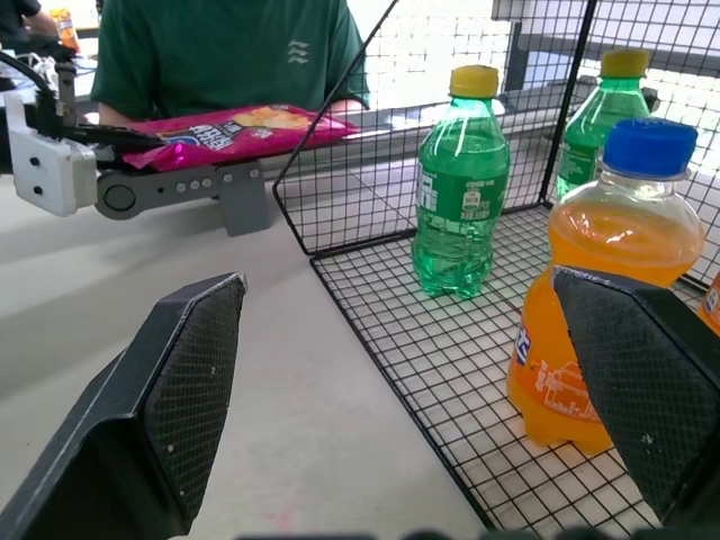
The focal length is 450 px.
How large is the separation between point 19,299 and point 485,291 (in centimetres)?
38.1

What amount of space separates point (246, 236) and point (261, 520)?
0.286 metres

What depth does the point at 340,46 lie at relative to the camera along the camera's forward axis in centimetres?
95.0

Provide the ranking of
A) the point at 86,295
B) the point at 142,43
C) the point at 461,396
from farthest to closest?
the point at 142,43, the point at 86,295, the point at 461,396

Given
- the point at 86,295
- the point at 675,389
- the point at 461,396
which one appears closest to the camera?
the point at 675,389

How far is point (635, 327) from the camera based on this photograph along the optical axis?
0.074 metres

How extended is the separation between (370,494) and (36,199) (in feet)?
0.989

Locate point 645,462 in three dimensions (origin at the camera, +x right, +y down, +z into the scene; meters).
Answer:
(0.047, 0.032, 0.071)

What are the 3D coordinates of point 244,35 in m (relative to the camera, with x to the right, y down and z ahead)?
(-0.202, -0.430, 0.814)

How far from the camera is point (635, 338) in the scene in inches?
2.91

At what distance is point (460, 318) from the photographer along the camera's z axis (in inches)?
13.37

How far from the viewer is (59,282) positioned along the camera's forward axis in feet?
1.242

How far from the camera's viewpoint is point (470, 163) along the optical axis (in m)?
0.301

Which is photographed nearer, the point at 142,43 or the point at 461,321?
the point at 461,321

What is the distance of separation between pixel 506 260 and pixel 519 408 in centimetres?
18.8

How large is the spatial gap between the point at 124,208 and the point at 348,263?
0.198 meters

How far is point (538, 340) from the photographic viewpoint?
0.213 meters

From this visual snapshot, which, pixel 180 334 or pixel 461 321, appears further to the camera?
pixel 461 321

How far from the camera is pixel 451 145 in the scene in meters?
0.302

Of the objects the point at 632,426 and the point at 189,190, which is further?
the point at 189,190

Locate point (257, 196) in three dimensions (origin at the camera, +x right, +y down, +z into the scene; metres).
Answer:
(-0.096, -0.071, 0.438)

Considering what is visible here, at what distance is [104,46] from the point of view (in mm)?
792
